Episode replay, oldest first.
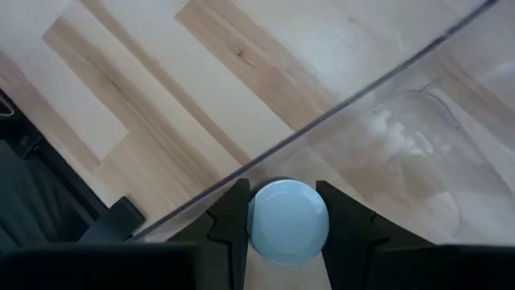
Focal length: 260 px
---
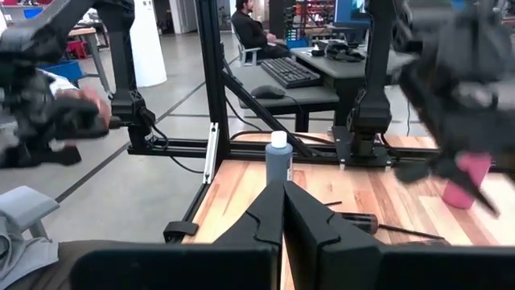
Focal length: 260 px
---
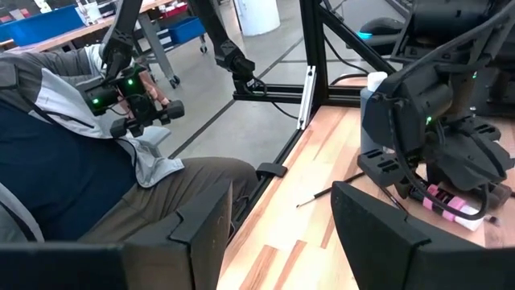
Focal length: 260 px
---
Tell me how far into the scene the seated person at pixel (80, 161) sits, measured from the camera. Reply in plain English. The seated person at pixel (80, 161) sits about 72.8 cm away.
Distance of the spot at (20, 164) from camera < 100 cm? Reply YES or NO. YES.
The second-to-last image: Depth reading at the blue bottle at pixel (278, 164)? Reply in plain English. 46.9 cm or so.
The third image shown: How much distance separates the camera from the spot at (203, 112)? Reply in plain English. Close to 263.5 cm.
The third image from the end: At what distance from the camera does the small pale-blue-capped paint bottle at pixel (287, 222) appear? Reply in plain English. Its depth is about 8.2 cm.
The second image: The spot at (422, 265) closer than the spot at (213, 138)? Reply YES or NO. YES.
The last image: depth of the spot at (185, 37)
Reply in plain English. 349.9 cm.
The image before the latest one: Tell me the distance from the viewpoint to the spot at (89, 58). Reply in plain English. The camera is 391.0 cm from the spot at (89, 58).
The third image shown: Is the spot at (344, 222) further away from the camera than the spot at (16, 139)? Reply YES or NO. NO.
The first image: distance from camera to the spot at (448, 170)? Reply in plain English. Looks like 17.4 cm.
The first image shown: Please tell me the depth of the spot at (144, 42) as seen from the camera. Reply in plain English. 20.0 cm from the camera.
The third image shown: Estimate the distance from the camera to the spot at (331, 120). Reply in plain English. It's 61.4 cm away.
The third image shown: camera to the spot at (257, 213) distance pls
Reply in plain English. Roughly 44.9 cm.
